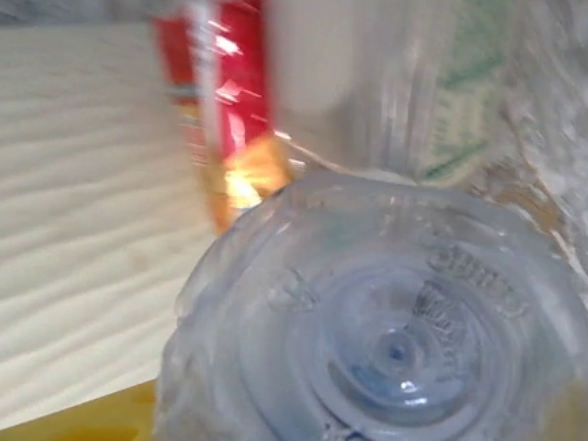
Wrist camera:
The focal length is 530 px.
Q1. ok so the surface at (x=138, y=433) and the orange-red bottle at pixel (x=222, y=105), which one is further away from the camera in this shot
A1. orange-red bottle at pixel (x=222, y=105)

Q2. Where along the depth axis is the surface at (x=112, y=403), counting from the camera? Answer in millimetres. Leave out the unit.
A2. 80

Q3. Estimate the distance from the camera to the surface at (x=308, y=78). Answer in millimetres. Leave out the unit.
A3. 155

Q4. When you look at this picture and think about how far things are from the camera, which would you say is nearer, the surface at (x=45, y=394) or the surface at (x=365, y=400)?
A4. surface at (x=365, y=400)

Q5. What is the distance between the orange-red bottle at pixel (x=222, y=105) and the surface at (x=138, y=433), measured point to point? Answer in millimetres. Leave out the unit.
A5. 135

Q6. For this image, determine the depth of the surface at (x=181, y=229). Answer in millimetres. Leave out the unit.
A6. 233

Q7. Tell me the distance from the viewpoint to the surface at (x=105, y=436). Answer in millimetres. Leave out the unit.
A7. 76

